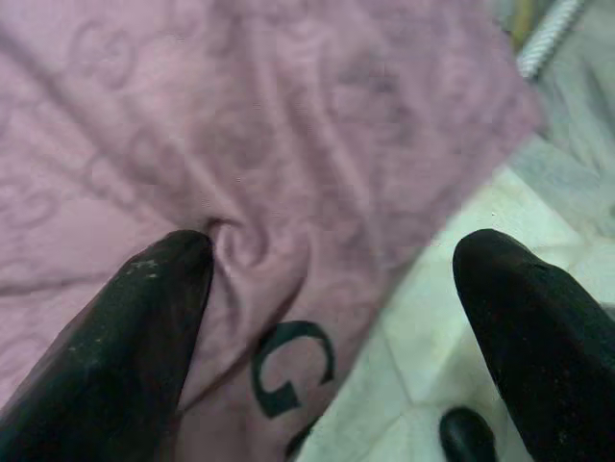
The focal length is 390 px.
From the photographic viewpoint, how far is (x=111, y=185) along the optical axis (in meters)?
0.097

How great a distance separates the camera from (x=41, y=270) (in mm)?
96

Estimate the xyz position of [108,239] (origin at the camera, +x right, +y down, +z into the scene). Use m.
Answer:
(-0.050, 0.002, 0.096)

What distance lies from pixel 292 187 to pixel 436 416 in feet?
1.817

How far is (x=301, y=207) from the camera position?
0.109 m

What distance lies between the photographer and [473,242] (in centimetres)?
9.5

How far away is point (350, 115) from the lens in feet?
0.369

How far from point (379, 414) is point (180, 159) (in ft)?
1.784

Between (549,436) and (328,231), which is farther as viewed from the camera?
(328,231)

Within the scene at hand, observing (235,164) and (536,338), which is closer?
(536,338)

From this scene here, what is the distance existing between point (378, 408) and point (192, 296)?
53.2cm

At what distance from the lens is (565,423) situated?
6.2 centimetres

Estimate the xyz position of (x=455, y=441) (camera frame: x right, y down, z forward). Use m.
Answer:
(0.197, 0.289, 0.535)

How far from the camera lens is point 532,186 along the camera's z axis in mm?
644

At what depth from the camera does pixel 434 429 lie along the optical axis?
54.6cm

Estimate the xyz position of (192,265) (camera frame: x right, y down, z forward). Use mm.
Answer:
(-24, 7, 78)

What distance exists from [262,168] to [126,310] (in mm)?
52

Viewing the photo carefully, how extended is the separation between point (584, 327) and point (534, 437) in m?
0.024

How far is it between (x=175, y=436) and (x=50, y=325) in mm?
47

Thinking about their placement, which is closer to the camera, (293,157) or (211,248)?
(211,248)

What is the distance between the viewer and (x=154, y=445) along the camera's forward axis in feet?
0.198
